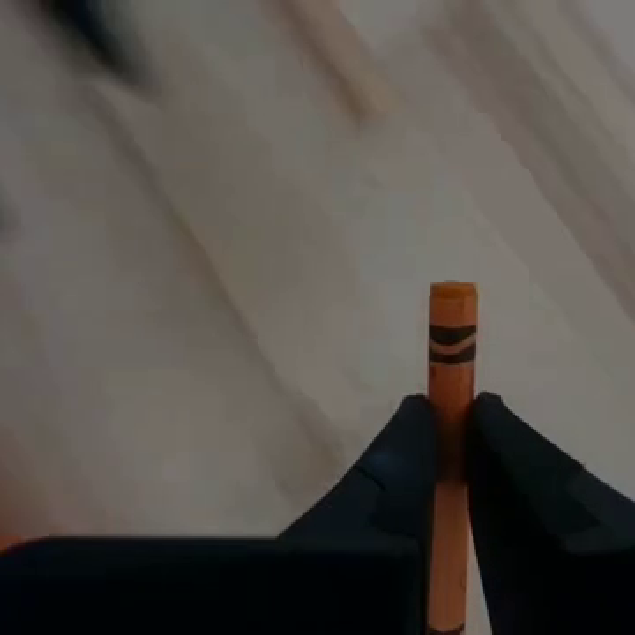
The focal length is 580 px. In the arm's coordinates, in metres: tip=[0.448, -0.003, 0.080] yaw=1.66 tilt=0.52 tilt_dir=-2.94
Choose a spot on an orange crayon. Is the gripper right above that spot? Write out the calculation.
Orange crayon: at (452, 323)
Where the gripper would land: (442, 415)
Offset right in the picture ≈ 0.000 m
Offset up in the picture ≈ 0.016 m
Picture right, in the arm's axes = (cos(yaw), sin(yaw)) = (cos(1.66), sin(1.66)) = (-0.089, 0.996)
Picture up, in the arm's axes = (-sin(yaw), cos(yaw)) = (-0.996, -0.089)
Move = offset right · picture right + offset up · picture up = 0.000 · (-0.089, 0.996) + 0.016 · (-0.996, -0.089) = (-0.016, -0.001) m
New position = tip + move = (0.448, -0.003) + (-0.016, -0.001) = (0.432, -0.004) m
Distance to move = √((-0.016)² + (-0.001)²) = 0.016 m
Lined up (within 0.02 m)? 0.016 < 0.02, so yes
